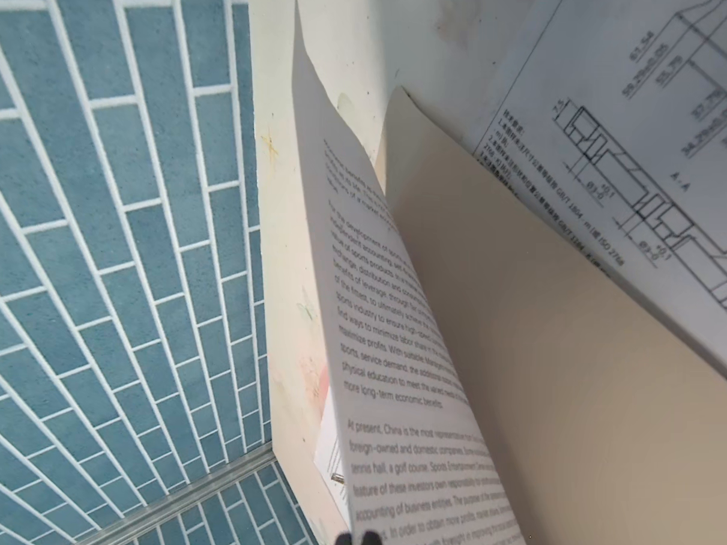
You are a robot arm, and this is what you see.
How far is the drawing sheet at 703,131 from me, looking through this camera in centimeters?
It's roughly 11.7 centimetres from the lens.
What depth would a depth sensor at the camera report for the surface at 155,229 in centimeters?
I'd estimate 42.5 centimetres.
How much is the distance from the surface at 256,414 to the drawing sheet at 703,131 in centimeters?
It comes to 78.3 centimetres.
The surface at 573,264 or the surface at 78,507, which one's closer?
That's the surface at 573,264.
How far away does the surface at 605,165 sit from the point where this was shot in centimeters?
The depth is 14.0 centimetres.
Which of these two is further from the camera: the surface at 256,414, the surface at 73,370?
The surface at 256,414 is further.
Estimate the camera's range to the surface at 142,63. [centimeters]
About 33.8 centimetres from the camera.
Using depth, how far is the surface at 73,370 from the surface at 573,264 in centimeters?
About 53.9 centimetres.
